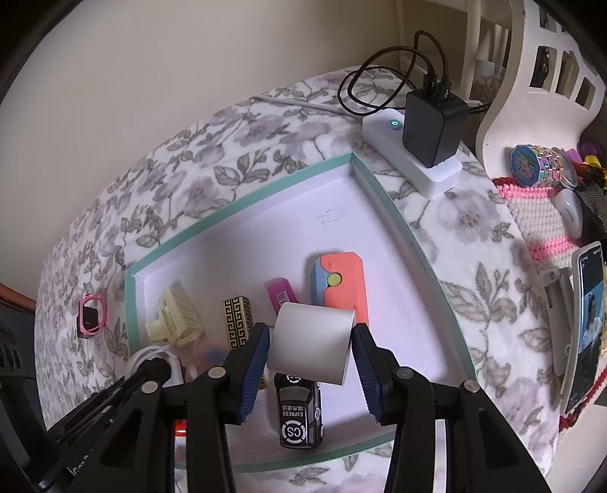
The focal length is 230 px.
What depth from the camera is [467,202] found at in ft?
0.620

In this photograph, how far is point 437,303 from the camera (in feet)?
0.510

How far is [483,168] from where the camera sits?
0.645ft

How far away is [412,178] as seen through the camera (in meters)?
0.200

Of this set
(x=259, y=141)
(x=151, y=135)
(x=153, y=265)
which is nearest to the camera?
(x=153, y=265)

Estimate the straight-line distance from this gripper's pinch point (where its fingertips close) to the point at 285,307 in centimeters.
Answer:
2.0

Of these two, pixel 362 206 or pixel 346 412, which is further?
pixel 362 206

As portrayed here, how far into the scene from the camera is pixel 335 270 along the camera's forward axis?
0.174 metres

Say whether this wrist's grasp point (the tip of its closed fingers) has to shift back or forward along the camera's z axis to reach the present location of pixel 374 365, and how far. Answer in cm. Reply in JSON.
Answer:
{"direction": "back", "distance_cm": 4.5}

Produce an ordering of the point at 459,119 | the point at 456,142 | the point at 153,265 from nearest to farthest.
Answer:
the point at 459,119 < the point at 456,142 < the point at 153,265

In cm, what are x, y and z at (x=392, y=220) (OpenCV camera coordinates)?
(7.1, -3.9, 18.4)

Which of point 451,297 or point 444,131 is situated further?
point 451,297

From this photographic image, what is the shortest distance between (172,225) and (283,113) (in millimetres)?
222

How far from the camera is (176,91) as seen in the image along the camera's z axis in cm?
29.1

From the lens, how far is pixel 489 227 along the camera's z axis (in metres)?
0.176

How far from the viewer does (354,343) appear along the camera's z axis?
0.378 ft

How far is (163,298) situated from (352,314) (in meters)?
0.177

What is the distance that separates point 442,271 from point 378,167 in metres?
0.126

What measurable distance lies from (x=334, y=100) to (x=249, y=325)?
322 mm

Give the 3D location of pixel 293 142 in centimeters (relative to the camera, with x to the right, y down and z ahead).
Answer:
(-1.8, -15.4, 25.9)

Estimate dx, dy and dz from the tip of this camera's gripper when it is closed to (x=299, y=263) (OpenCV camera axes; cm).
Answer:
(-0.8, -4.0, 7.6)

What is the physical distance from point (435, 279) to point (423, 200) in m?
0.092

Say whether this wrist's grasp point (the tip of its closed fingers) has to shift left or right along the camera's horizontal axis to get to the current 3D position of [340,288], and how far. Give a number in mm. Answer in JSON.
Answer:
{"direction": "right", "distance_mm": 23}

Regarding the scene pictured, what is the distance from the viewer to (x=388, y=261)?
18.8 centimetres

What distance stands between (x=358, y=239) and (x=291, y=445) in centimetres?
17.5

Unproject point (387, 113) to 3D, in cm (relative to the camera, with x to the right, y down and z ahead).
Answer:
(8.9, -17.3, 21.1)
